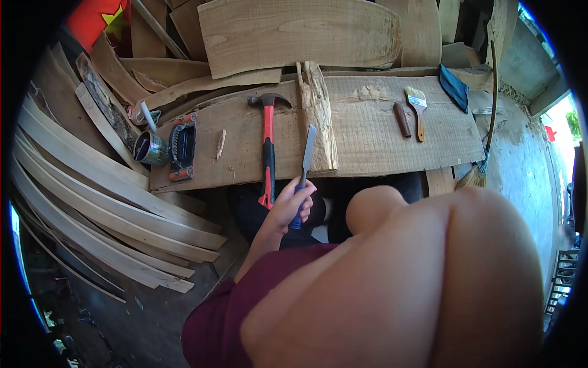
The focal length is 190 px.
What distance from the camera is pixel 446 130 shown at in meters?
0.454

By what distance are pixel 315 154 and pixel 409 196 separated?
348mm

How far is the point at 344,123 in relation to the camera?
491 mm

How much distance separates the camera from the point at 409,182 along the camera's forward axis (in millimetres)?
530

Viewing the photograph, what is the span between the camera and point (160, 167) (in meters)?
0.537

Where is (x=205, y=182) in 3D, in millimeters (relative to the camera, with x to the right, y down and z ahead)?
(-281, -22, 523)

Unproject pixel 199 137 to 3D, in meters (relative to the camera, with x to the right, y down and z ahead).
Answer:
(-0.319, -0.169, 0.534)

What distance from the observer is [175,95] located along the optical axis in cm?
53.7

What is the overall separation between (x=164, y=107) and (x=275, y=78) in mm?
523

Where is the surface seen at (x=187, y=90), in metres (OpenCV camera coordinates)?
(-0.405, -0.367, 0.533)

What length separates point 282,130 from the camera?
0.509 meters

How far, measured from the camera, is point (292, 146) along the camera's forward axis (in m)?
0.502

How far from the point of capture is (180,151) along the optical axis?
0.506 meters

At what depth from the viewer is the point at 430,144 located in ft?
1.510
